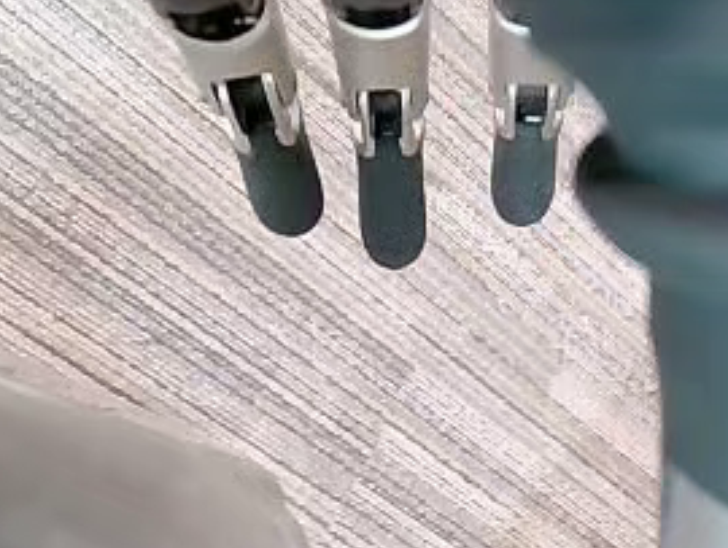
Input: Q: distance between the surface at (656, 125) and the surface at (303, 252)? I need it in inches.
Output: 17.2 in
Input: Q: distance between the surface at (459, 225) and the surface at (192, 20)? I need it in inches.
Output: 16.5 in
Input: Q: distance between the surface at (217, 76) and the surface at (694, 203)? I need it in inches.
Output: 4.0 in
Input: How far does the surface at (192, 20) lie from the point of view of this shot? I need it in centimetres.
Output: 11.7 cm
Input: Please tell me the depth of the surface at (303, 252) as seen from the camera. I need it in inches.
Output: 18.9 in
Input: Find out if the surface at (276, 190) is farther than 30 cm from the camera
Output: No
